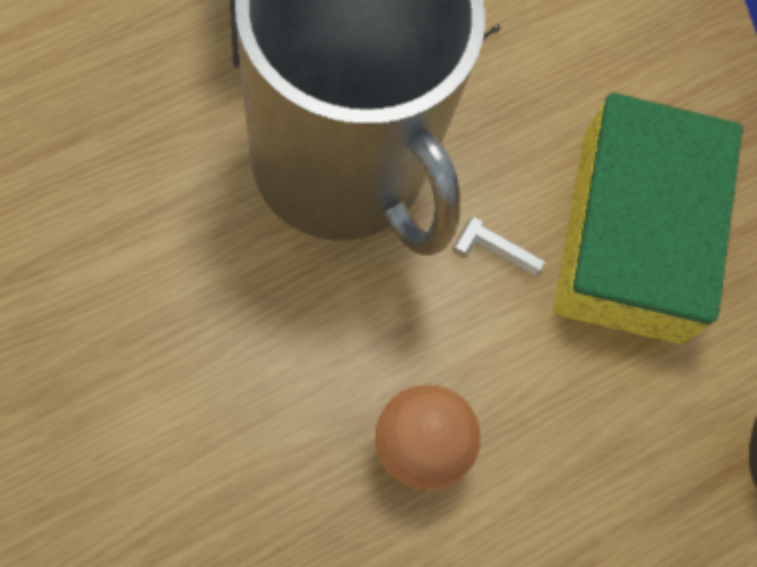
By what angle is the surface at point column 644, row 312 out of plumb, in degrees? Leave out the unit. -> 3
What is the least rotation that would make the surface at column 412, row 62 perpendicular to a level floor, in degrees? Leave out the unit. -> 2
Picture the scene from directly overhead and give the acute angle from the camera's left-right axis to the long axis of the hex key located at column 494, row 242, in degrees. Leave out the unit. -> 29
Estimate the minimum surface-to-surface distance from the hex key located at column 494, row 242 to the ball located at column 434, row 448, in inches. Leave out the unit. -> 2.7
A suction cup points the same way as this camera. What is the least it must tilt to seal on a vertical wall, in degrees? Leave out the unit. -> 69
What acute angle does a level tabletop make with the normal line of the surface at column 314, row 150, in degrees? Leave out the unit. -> 1
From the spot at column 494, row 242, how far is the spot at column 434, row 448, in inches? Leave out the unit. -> 4.4
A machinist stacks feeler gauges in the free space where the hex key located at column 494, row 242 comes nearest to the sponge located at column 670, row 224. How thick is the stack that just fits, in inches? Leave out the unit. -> 0.3
